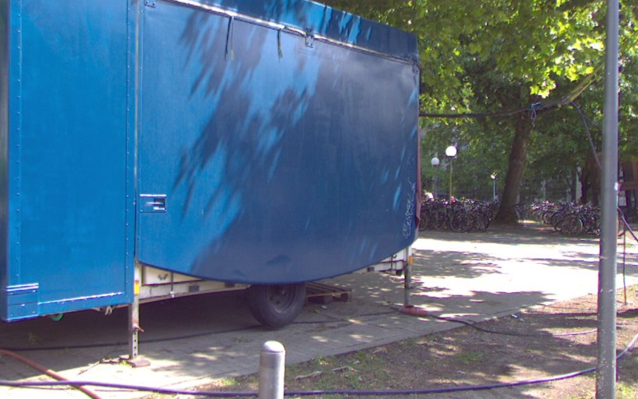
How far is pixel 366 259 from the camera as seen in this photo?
6489 millimetres

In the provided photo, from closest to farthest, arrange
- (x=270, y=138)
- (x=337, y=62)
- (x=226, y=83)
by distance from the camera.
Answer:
1. (x=226, y=83)
2. (x=270, y=138)
3. (x=337, y=62)

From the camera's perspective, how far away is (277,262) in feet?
18.3

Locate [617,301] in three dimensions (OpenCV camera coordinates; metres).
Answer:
(3.79, 1.26, 8.67)

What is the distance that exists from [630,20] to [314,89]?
3.90 metres

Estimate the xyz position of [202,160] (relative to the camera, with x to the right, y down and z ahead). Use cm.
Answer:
(-93, -30, 492)

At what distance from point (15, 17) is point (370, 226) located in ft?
12.9

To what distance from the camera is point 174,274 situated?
188 inches

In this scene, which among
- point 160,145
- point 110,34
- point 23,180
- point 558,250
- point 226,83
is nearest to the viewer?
point 23,180

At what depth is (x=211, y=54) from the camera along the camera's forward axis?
4937mm

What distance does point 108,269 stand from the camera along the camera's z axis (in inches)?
170

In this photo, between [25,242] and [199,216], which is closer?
[25,242]

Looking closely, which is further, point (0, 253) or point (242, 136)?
point (242, 136)

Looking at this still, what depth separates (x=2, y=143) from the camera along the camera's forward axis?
3.84m

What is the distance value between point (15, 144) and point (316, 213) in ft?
9.49

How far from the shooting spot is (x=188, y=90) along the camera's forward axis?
4.79 meters

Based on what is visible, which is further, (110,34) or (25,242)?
(110,34)

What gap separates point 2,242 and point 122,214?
840 mm

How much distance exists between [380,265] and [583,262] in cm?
792

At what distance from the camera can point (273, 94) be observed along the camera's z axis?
216 inches

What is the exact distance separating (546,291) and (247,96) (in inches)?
226

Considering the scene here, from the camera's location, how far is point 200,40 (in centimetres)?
487

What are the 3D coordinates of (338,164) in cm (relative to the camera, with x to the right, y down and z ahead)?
(18, -33, 617)
